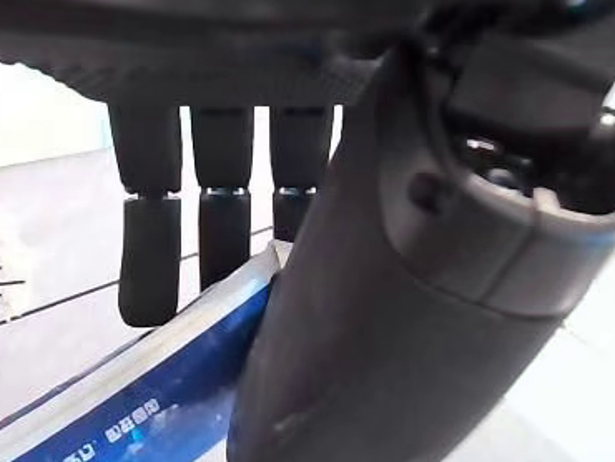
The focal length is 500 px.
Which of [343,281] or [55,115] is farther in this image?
[55,115]

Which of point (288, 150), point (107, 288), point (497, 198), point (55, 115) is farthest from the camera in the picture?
point (107, 288)

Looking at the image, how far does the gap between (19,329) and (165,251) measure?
56.8cm

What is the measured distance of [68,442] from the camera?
3.94 inches

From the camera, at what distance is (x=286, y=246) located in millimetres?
125

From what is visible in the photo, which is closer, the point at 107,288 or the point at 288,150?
the point at 288,150

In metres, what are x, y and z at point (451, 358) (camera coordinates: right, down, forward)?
(0.018, 0.016, 0.064)

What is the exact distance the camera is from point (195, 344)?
0.360 ft

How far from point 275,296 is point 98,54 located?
0.047 m

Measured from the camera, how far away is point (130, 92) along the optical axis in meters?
0.086

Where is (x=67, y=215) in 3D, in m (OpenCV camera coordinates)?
(-0.267, -0.018, 0.539)

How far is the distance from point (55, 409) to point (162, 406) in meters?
0.022

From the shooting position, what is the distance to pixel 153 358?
0.107 metres

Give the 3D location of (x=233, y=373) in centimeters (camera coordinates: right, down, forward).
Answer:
(-1.7, 3.3, 11.4)

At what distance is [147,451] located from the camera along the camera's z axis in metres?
0.107

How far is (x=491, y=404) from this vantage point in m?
0.070

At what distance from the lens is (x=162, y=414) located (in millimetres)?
108

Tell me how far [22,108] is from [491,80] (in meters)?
0.487

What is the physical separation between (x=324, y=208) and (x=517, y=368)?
0.105 feet

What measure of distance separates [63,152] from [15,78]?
8.7 centimetres

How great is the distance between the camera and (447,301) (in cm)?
6.0

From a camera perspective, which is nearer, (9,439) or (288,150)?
(9,439)

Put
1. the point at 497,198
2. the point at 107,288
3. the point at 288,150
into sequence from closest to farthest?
the point at 497,198, the point at 288,150, the point at 107,288
